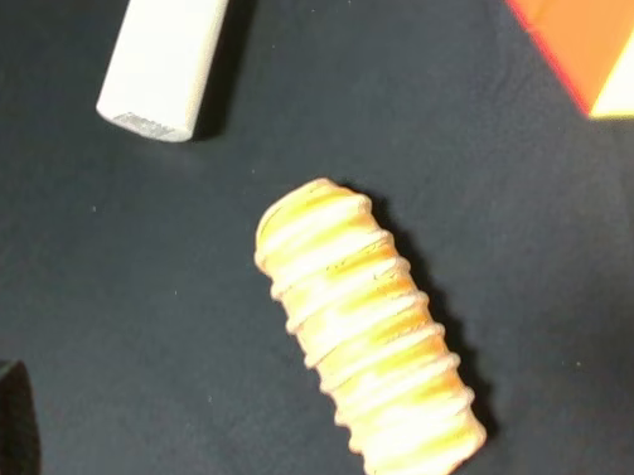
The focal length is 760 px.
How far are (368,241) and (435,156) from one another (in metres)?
0.069

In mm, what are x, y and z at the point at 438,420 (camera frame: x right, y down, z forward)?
(52, 79, 336)

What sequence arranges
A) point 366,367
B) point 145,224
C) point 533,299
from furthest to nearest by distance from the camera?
1. point 145,224
2. point 533,299
3. point 366,367

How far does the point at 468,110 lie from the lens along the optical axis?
1.322 ft

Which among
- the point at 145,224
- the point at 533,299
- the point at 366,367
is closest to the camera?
the point at 366,367

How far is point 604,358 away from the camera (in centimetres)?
36.6

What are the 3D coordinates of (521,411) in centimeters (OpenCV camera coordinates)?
(9.6, 8.1, 36.7)

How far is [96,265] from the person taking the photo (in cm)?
41.9

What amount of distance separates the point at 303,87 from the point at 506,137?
0.113 metres

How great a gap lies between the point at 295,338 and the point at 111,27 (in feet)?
0.708

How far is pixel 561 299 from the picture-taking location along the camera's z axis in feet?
1.229

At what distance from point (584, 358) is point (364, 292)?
109 mm

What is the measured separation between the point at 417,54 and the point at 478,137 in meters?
0.058

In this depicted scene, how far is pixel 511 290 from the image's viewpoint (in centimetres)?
37.9

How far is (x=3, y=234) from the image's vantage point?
0.431 metres

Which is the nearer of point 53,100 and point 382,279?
point 382,279

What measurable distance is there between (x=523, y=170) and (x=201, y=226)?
0.171 meters

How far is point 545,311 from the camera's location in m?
0.375

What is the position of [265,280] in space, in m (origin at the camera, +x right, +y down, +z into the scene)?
(-0.027, 0.022, 0.401)

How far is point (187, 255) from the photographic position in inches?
16.20

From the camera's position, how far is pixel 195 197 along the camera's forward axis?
418 millimetres

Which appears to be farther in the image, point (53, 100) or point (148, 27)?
point (53, 100)
